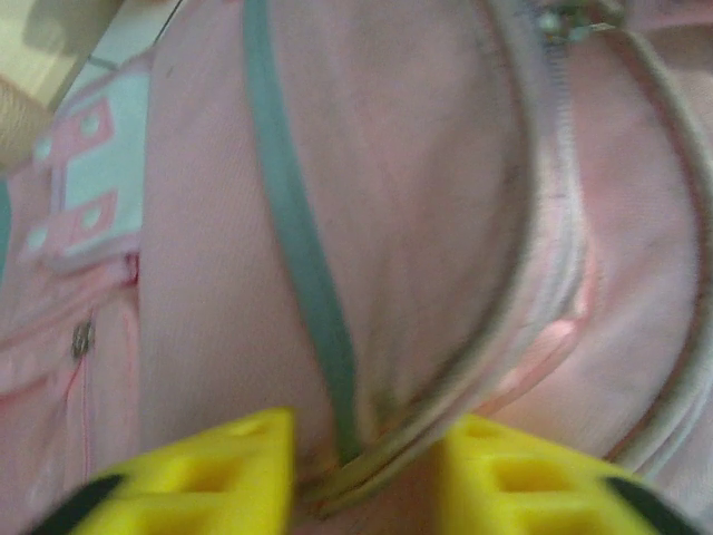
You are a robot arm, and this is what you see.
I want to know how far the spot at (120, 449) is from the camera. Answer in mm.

The depth is 158 millimeters.

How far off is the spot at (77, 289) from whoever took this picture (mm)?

206 millimeters from the camera.

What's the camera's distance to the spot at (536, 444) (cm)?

About 7.4 centimeters from the camera.

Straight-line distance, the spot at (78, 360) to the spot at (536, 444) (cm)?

About 18.9 centimeters.

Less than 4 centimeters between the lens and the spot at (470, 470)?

no

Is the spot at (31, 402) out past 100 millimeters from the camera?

yes

